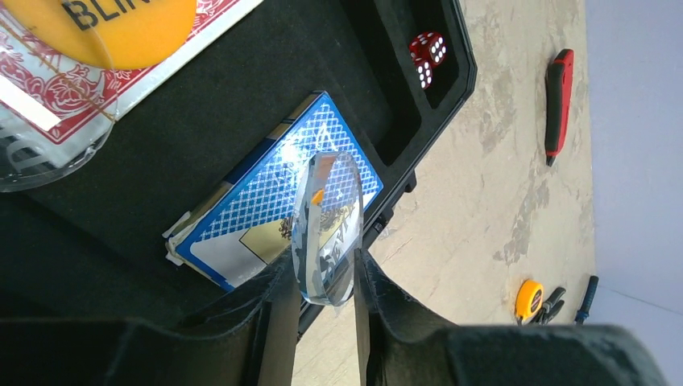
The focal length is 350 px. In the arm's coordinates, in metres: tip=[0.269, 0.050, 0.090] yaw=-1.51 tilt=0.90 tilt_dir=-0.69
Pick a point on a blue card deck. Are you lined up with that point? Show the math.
Blue card deck: pixel (266, 209)
Where the gripper would land, going straight down: (243, 210)
Error right in the picture ≈ -0.019 m, ignoring height (the point only appears right of the landing spot because of the viewpoint)
Error up in the picture ≈ 0.018 m
Picture right, in the arm's axes = (cos(yaw), sin(yaw)) = (cos(-1.51), sin(-1.51)) = (0.061, -0.998)
Picture up, in the arm's axes = (-sin(yaw), cos(yaw)) = (0.998, 0.061)
Move = error right · picture right + error up · picture up = -0.019 · (0.061, -0.998) + 0.018 · (0.998, 0.061) = (0.017, 0.020) m
Target = tip + move = (0.269, 0.050) + (0.017, 0.020) = (0.286, 0.070) m
Length of the move = √(0.017² + 0.020²) = 0.026 m
Lined up (within 0.02 m)? 0.026 ≥ 0.02, so no
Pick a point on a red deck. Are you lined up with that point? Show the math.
Red deck: pixel (72, 84)
Where the gripper would land, going straight down: (243, 210)
Error right in the picture ≈ -0.077 m
Error up in the picture ≈ 0.065 m
Picture right, in the arm's axes = (cos(yaw), sin(yaw)) = (cos(-1.51), sin(-1.51)) = (0.061, -0.998)
Picture up, in the arm's axes = (-sin(yaw), cos(yaw)) = (0.998, 0.061)
Move = error right · picture right + error up · picture up = -0.077 · (0.061, -0.998) + 0.065 · (0.998, 0.061) = (0.060, 0.081) m
Target = tip + move = (0.269, 0.050) + (0.060, 0.081) = (0.329, 0.131) m
Length of the move = √(0.060² + 0.081²) = 0.101 m
Lined up (within 0.02 m)? 0.101 ≥ 0.02, so no
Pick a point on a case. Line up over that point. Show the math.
Case: pixel (242, 104)
Where the gripper would land, going straight down: (243, 210)
Error right in the picture ≈ -0.023 m
Error up in the picture ≈ 0.061 m
Picture right, in the arm's axes = (cos(yaw), sin(yaw)) = (cos(-1.51), sin(-1.51)) = (0.061, -0.998)
Picture up, in the arm's axes = (-sin(yaw), cos(yaw)) = (0.998, 0.061)
Move = error right · picture right + error up · picture up = -0.023 · (0.061, -0.998) + 0.061 · (0.998, 0.061) = (0.059, 0.027) m
Target = tip + move = (0.269, 0.050) + (0.059, 0.027) = (0.328, 0.077) m
Length of the move = √(0.059² + 0.027²) = 0.065 m
Lined up already (within 0.02 m)? 0.065 ≥ 0.02, so no
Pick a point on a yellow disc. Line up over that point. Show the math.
Yellow disc: pixel (121, 24)
Where the gripper would land, going straight down: (243, 210)
Error right in the picture ≈ -0.064 m
Error up in the picture ≈ 0.083 m
Picture right, in the arm's axes = (cos(yaw), sin(yaw)) = (cos(-1.51), sin(-1.51)) = (0.061, -0.998)
Picture up, in the arm's axes = (-sin(yaw), cos(yaw)) = (0.998, 0.061)
Move = error right · picture right + error up · picture up = -0.064 · (0.061, -0.998) + 0.083 · (0.998, 0.061) = (0.079, 0.069) m
Target = tip + move = (0.269, 0.050) + (0.079, 0.069) = (0.348, 0.119) m
Length of the move = √(0.079² + 0.069²) = 0.105 m
Lined up already (within 0.02 m)? 0.105 ≥ 0.02, so no
